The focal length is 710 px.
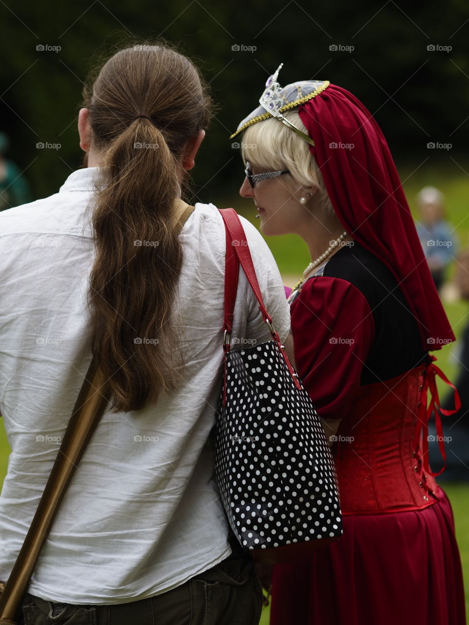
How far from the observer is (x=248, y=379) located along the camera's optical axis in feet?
4.86

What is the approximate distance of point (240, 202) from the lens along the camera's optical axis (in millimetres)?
16078

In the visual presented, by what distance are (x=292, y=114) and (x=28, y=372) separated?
1163mm

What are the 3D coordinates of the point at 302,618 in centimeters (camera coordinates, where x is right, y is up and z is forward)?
(20, -89, 206)

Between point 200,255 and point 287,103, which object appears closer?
point 200,255

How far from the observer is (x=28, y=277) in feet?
4.56

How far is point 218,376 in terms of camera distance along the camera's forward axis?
1.52 meters

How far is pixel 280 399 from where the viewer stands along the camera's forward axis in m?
1.50

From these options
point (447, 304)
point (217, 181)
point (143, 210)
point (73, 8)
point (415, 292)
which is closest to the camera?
point (143, 210)

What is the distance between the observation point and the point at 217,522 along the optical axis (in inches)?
61.1

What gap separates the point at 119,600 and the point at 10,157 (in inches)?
588

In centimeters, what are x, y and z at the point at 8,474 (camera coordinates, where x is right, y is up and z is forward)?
(-48, -34, 149)

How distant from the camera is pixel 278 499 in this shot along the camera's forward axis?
1489 mm

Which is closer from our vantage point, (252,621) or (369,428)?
(252,621)

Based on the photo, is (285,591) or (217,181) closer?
(285,591)

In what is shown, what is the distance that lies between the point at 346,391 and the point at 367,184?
1.99 feet

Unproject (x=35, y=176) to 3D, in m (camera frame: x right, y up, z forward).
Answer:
(-3.94, 2.70, 13.99)

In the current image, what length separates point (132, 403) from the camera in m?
1.42

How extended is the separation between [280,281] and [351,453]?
0.71m

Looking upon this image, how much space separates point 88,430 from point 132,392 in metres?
0.13

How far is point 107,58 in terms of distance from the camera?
1.70 metres

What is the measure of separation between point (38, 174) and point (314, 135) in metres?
12.8

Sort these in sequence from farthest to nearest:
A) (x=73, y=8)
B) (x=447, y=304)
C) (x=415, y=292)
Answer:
(x=73, y=8) → (x=447, y=304) → (x=415, y=292)
